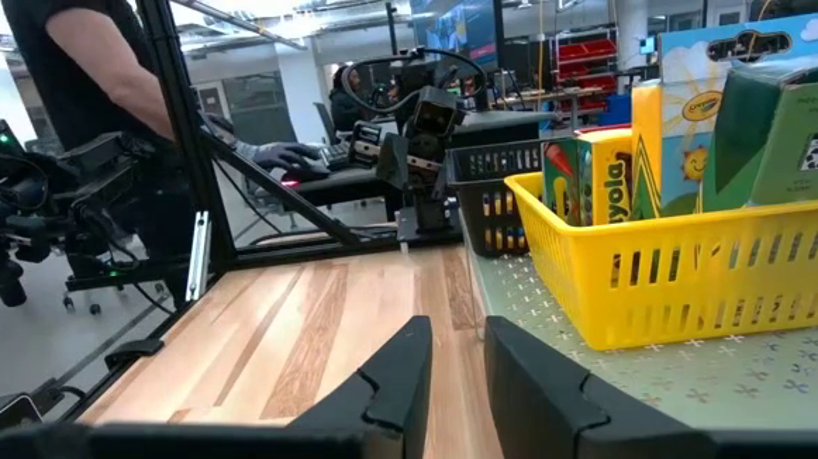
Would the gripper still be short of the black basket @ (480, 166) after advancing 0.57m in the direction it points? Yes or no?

No.

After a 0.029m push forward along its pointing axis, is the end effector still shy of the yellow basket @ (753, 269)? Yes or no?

Yes.

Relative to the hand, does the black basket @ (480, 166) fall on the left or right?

Right.

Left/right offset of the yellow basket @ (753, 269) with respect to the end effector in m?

0.112m to the right.

